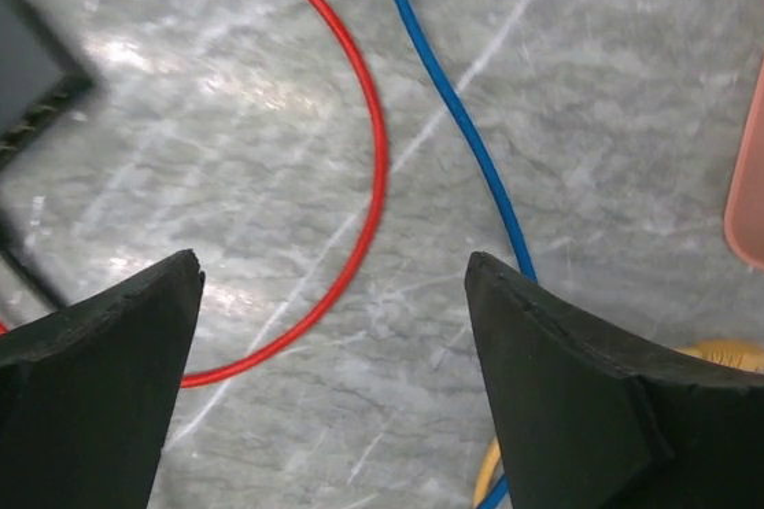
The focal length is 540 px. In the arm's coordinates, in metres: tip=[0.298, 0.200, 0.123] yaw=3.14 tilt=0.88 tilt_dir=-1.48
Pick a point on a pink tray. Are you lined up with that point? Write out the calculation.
Pink tray: at (753, 205)
Where the gripper would land if it went straight down: (366, 238)
Offset right in the picture ~ 0.172 m
Offset up in the picture ~ 0.015 m
Picture right, in the arm's axes = (cos(yaw), sin(yaw)) = (cos(3.14), sin(3.14)) = (-1.000, 0.002)
Picture up, in the arm's axes = (-sin(yaw), cos(yaw)) = (-0.002, -1.000)
Move = offset right * picture right + offset up * picture up = 0.172 * (-1.000, 0.002) + 0.015 * (-0.002, -1.000) = (-0.172, -0.015) m
Target = tip + move = (0.298, 0.200) + (-0.172, -0.015) = (0.126, 0.185) m
Length of the move = sqrt((-0.172)**2 + (-0.015)**2) = 0.173 m
Lined up (within 0.02 m)? 0.173 >= 0.02, so no
